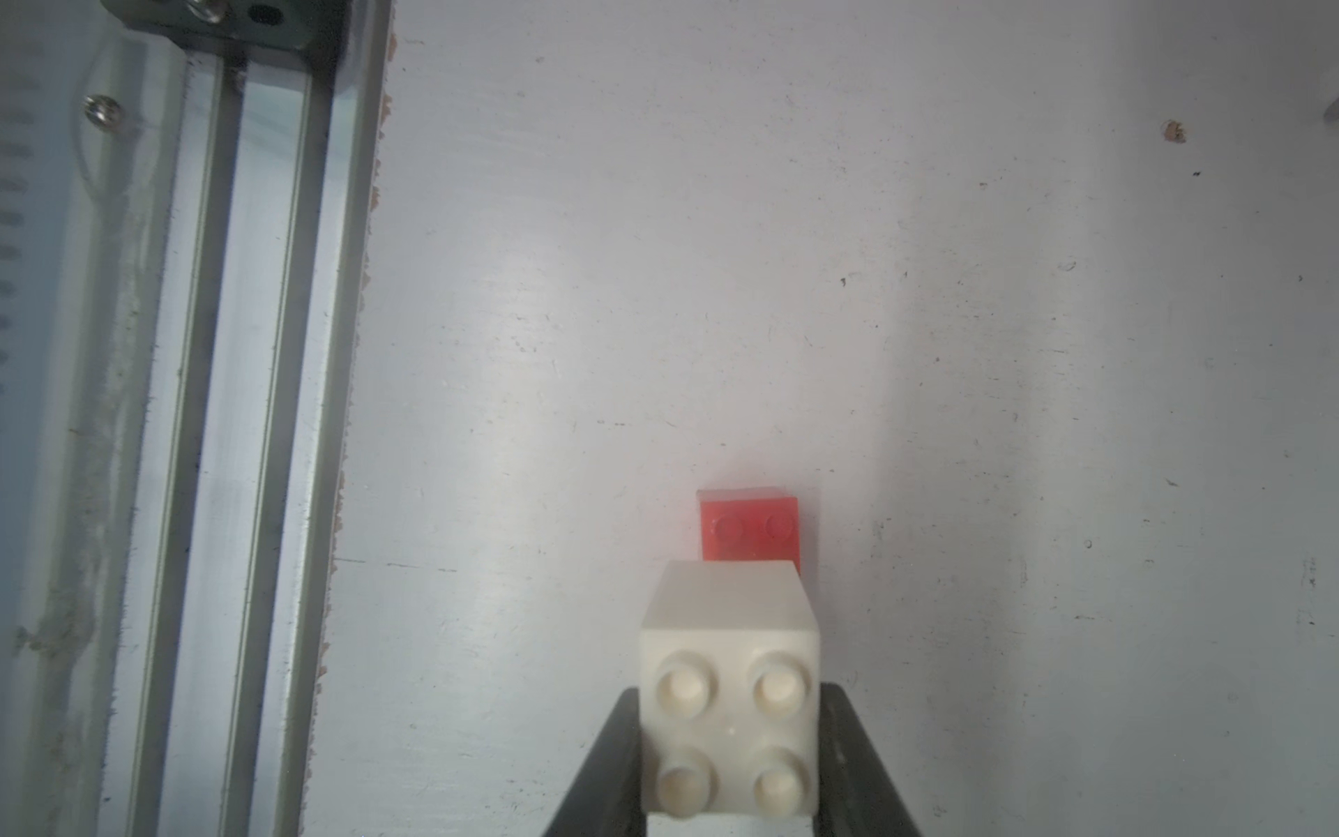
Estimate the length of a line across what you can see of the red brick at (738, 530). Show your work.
Actual span ≈ 3.3 cm
Opposite edges: (701, 532), (800, 528)
Apparent span = sqrt((800 - 701)^2 + (532 - 528)^2) = 99 px
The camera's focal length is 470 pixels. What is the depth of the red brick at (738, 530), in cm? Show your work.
Distance from the camera = focal length * actual span / apparent span = 470 * 3.3 / 99 = 15.7 cm
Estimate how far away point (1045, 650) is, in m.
0.192
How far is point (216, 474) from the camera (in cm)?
16.8
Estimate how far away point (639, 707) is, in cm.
8.1
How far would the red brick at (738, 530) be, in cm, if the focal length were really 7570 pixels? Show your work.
Distance from the camera = focal length * actual span / apparent span = 7570 * 3.3 / 99 = 252.3 cm
